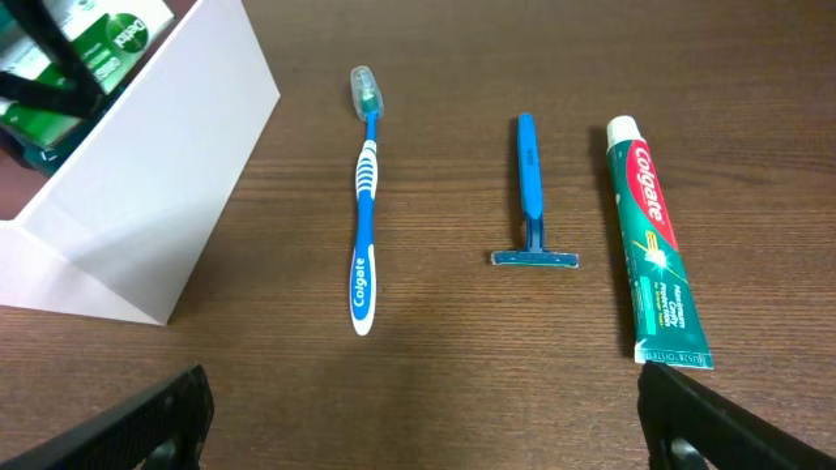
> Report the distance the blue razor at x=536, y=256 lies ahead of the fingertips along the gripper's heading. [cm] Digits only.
12.1
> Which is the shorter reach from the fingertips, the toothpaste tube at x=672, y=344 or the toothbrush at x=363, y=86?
toothpaste tube
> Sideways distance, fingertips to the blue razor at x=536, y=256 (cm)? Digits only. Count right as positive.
+6.1
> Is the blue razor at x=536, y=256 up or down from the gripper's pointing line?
down
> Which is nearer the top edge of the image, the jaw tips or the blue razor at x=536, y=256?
the blue razor at x=536, y=256
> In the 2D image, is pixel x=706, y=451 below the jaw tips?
yes
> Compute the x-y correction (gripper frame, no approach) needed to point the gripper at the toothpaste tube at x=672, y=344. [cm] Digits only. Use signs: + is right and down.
(+11.3, +5.0)
